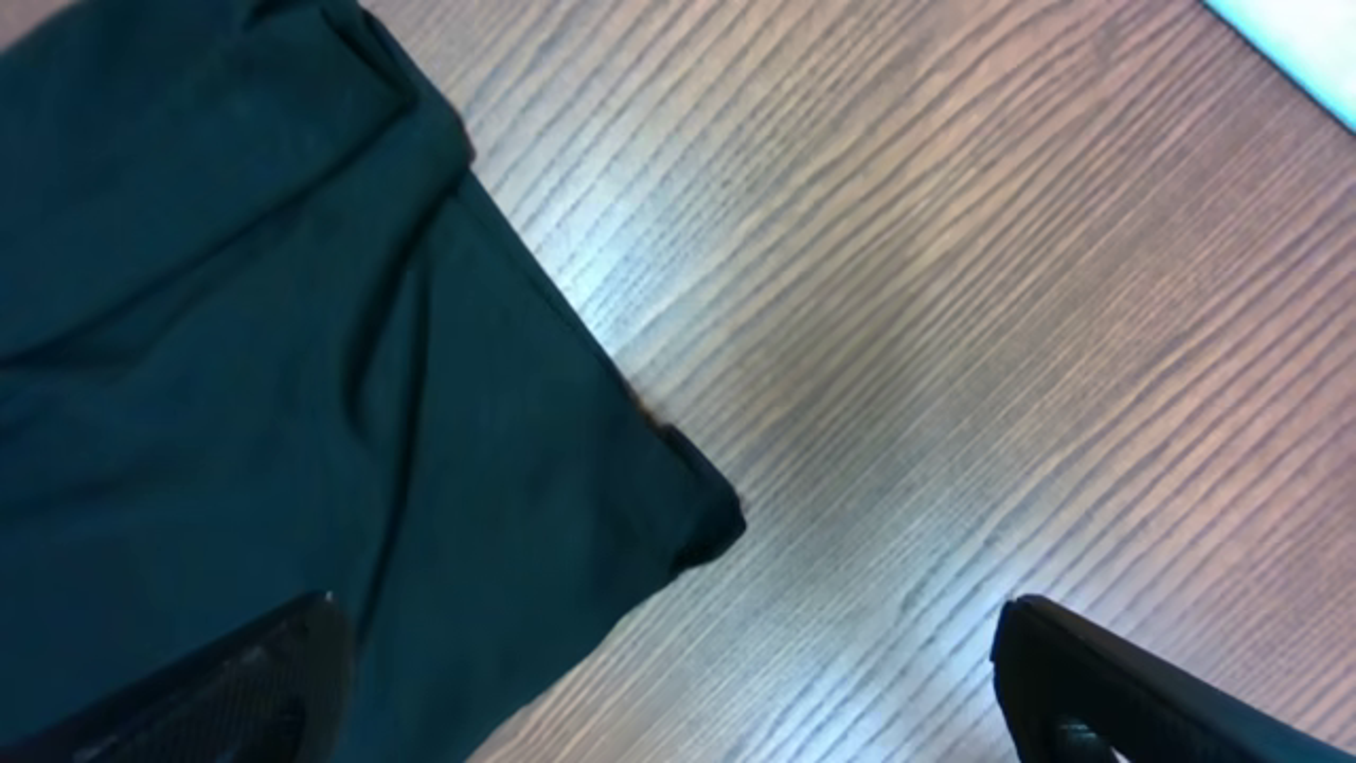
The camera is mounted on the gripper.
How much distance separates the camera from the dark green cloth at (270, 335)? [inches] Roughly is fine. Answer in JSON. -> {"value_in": 12}
